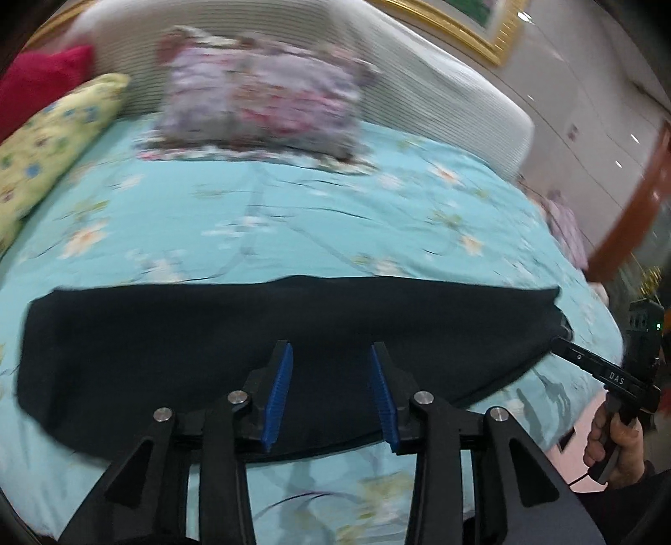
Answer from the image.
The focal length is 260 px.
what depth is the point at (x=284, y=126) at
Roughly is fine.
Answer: Estimated at 40 centimeters.
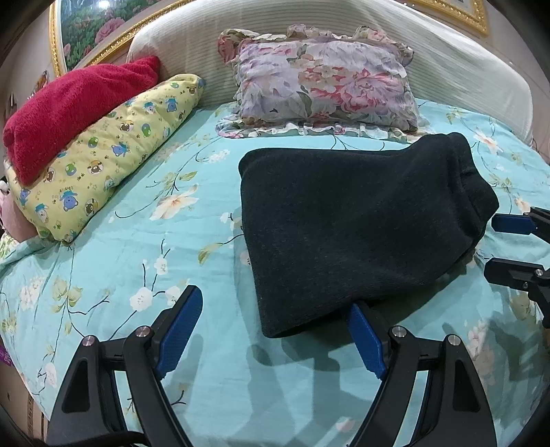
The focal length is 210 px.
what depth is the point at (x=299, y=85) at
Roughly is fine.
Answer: Estimated at 34 centimeters.
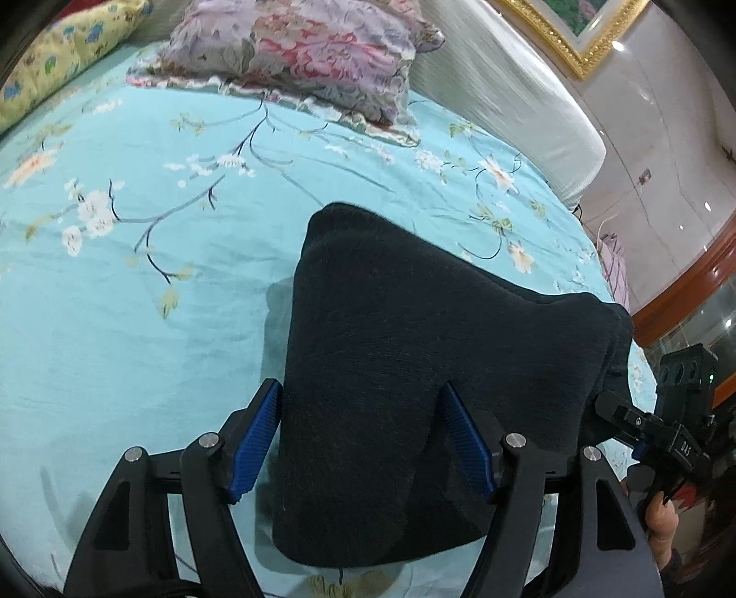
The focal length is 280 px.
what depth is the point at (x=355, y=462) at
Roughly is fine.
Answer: Estimated at 10 centimeters.
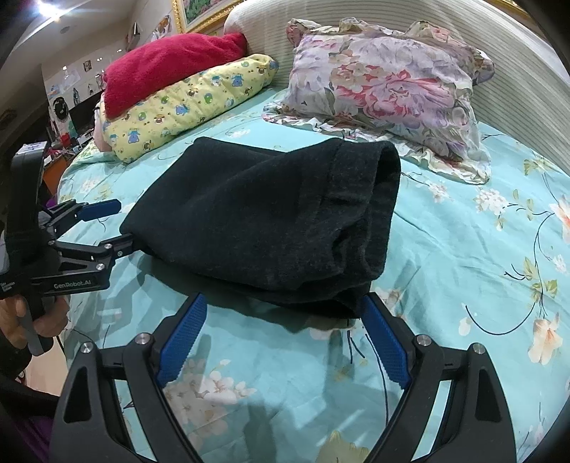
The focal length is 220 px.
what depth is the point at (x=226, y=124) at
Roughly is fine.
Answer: Estimated at 46 centimeters.
